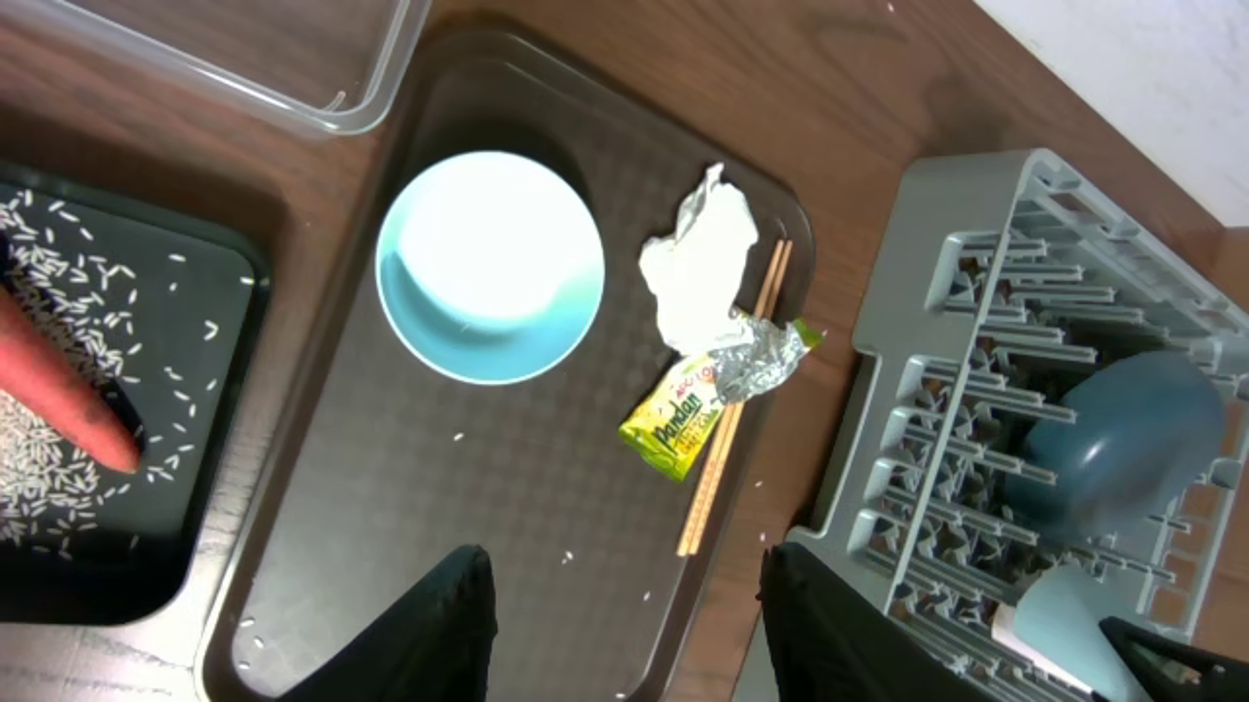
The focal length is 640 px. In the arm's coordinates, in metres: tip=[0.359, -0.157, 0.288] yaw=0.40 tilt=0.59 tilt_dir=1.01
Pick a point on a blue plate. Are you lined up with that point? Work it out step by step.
Blue plate: pixel (483, 353)
Going straight down, the gripper lands at: (374, 349)
Offset right in the image ≈ 0.056 m
Offset up in the image ≈ -0.004 m
Image right, in the arm's axes = (cos(yaw), sin(yaw)) = (cos(0.40), sin(0.40)) = (0.921, 0.389)
Image up, in the arm's axes = (-sin(yaw), cos(yaw)) = (-0.389, 0.921)
Move = offset right · image right + offset up · image up = 0.056 · (0.921, 0.389) + (-0.004) · (-0.389, 0.921) = (0.053, 0.018) m
New position = tip + move = (0.359, -0.157) + (0.053, 0.018) = (0.412, -0.139) m
Length of the move = √(0.053² + 0.018²) = 0.056 m
Lined up (within 0.02 m)? 0.056 ≥ 0.02, so no
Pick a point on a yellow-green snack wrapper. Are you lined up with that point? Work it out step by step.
Yellow-green snack wrapper: pixel (666, 429)
Going straight down, the gripper lands at: (374, 349)
Offset right in the image ≈ 0.183 m
Offset up in the image ≈ -0.064 m
Image right, in the arm's axes = (cos(yaw), sin(yaw)) = (cos(0.40), sin(0.40)) = (0.921, 0.389)
Image up, in the arm's axes = (-sin(yaw), cos(yaw)) = (-0.389, 0.921)
Move = offset right · image right + offset up · image up = 0.183 · (0.921, 0.389) + (-0.064) · (-0.389, 0.921) = (0.193, 0.012) m
New position = tip + move = (0.359, -0.157) + (0.193, 0.012) = (0.552, -0.145) m
Length of the move = √(0.193² + 0.012²) = 0.193 m
Lined up (within 0.02 m)? 0.193 ≥ 0.02, so no
